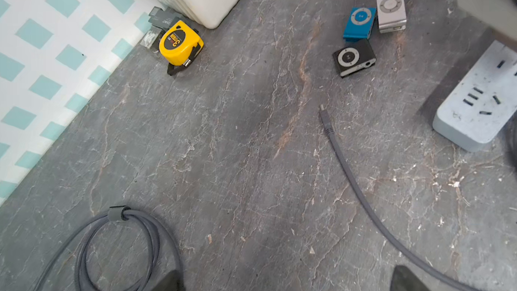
Input: Which sideways direction, left or right, would not bring the gripper nearer to the grey power strip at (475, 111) as the camera sees it?
(A) right (B) left
Output: (B) left
Input: If each half of the frame held a separate inventory, which half's inventory, left or right, would be missing the grey power strip?
(A) left (B) right
Output: (A) left
Input: Does the yellow tape measure come before or after the image centre in a left-to-right scan?
(A) after (B) before
Output: (B) before
Input: Towing the grey power strip and the yellow tape measure away from the lens together, is the yellow tape measure the trailing one?
(A) no (B) yes
Output: (A) no
Input: If the gripper always grabs whichever remaining object is closest to the camera, would it grab the grey power strip earlier than the yellow tape measure?
(A) no (B) yes
Output: (B) yes
Input: With a dark bar growing down from the image's top, would the yellow tape measure stay uncovered longer than the grey power strip?
(A) yes (B) no
Output: (B) no
